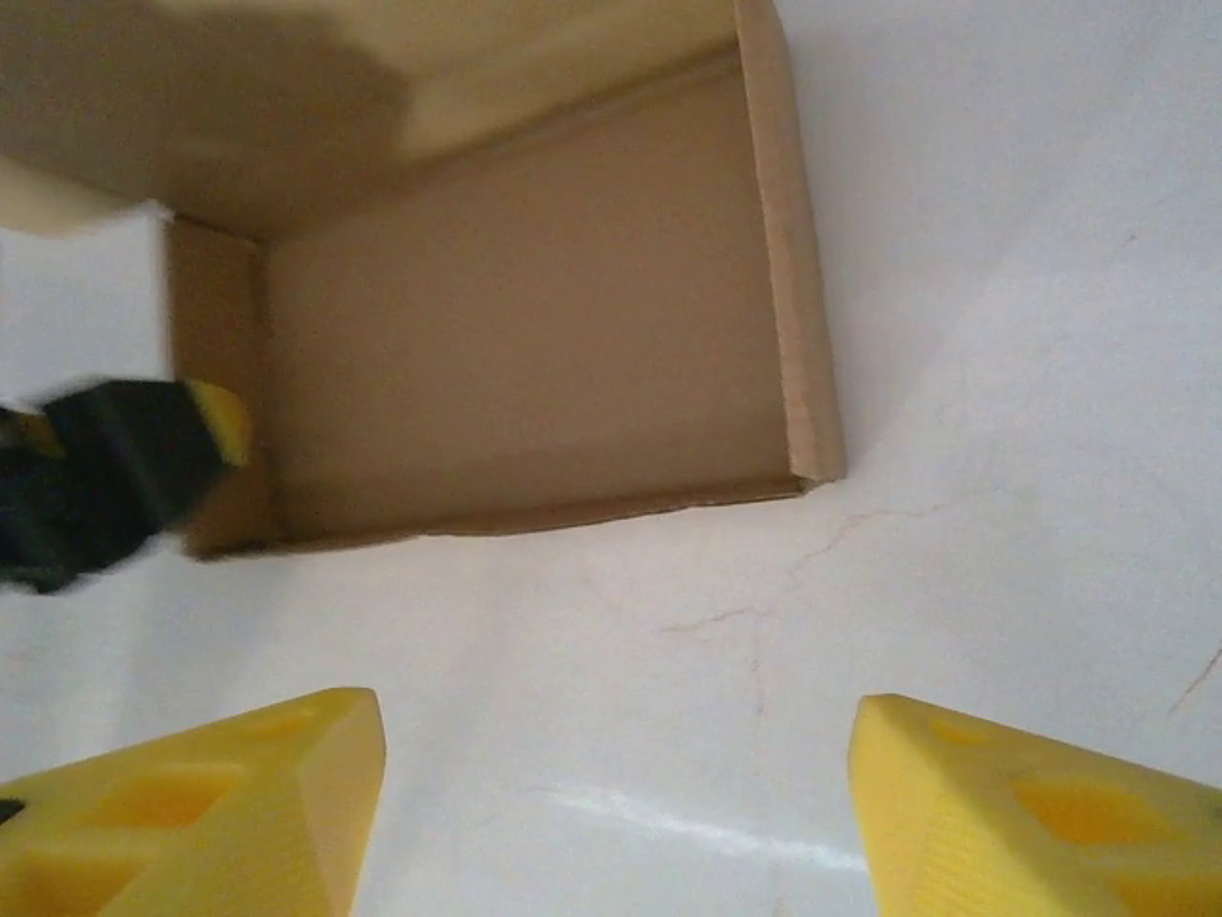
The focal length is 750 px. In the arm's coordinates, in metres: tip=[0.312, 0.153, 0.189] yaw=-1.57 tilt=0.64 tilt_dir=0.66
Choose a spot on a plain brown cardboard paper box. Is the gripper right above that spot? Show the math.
Plain brown cardboard paper box: at (493, 258)
Where the gripper would land: (834, 571)
Error right in the image ~ -0.142 m
Error up in the image ~ 0.126 m
Image right, in the arm's axes = (cos(yaw), sin(yaw)) = (cos(-1.57), sin(-1.57)) = (0.001, -1.000)
Image up, in the arm's axes = (-sin(yaw), cos(yaw)) = (1.000, 0.001)
Move = error right * image right + error up * image up = -0.142 * (0.001, -1.000) + 0.126 * (1.000, 0.001) = (0.126, 0.142) m
Goal = tip + move = (0.312, 0.153) + (0.126, 0.142) = (0.438, 0.295) m
Length of the move = sqrt(0.126**2 + 0.142**2) = 0.190 m
Lined up (within 0.02 m)? 0.190 >= 0.02, so no
